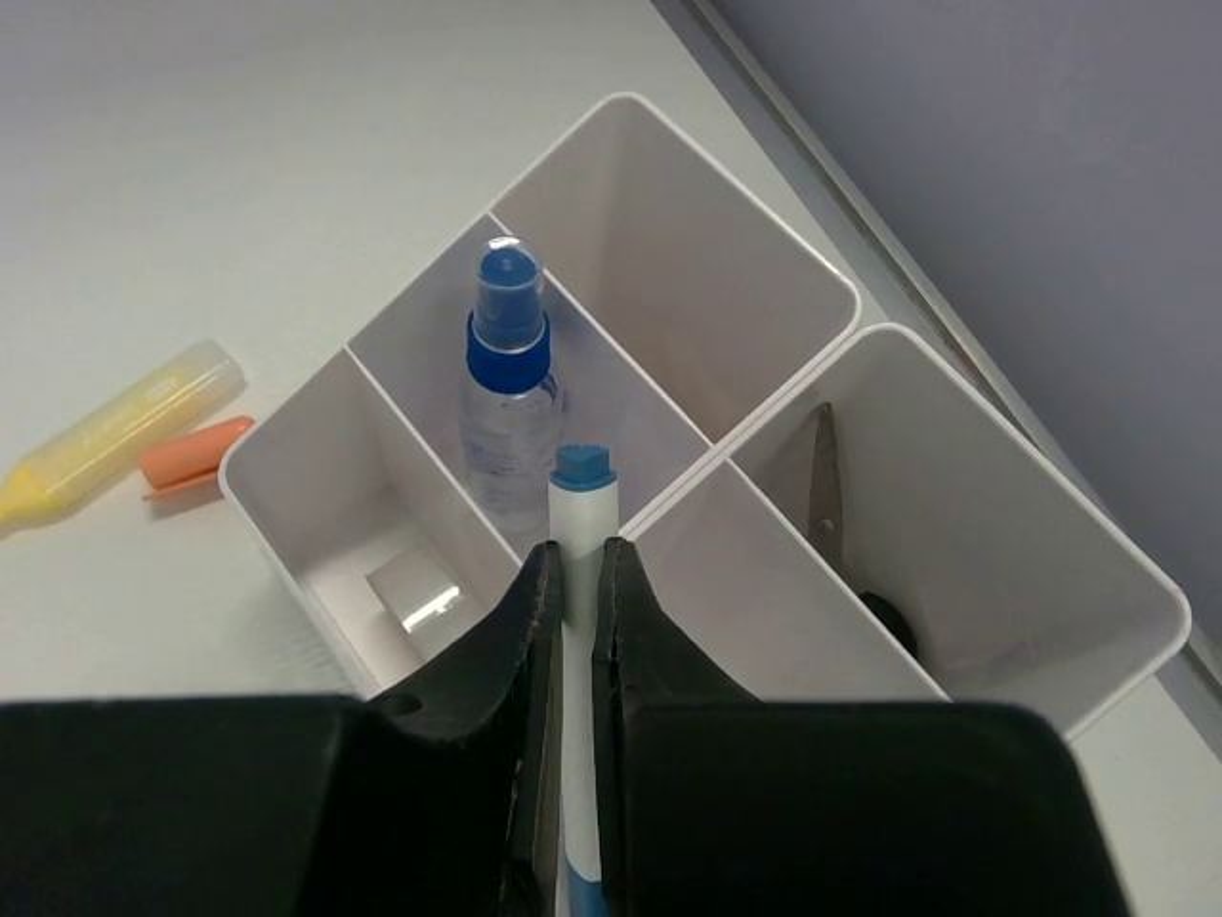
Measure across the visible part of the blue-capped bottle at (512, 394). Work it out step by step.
True size ≈ 2.8 cm
Edge pixels: (463, 394), (564, 394)
Size in the image = 564 − 463 = 101 px
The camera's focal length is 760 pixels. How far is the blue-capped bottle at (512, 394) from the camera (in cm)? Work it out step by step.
Depth = focal length × true size ÷ size in the image = 760 × 2.8 ÷ 101 = 21.1 cm
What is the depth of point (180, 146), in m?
0.349
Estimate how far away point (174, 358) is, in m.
0.301
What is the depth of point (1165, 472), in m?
0.331
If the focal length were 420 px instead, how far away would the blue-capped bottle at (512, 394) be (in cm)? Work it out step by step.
Depth = focal length × true size ÷ size in the image = 420 × 2.8 ÷ 101 = 11.6 cm
